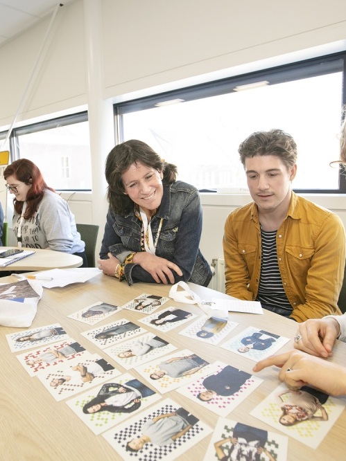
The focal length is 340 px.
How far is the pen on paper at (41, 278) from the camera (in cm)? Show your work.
Opposite edges: (27, 277), (52, 279)
True span: about 11.9 cm
Span in pixels = sqrt((52 - 27)^2 + (279 - 277)^2) = 25 px
Depth = focal length * true span / span in pixels = 340 * 11.9 / 25 = 161.8 cm
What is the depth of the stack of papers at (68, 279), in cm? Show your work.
Opposite edges: (27, 277), (102, 271)
True span: about 35.6 cm
Span in pixels = sqrt((102 - 27)^2 + (277 - 271)^2) = 75 px
Depth = focal length * true span / span in pixels = 340 * 35.6 / 75 = 161.4 cm
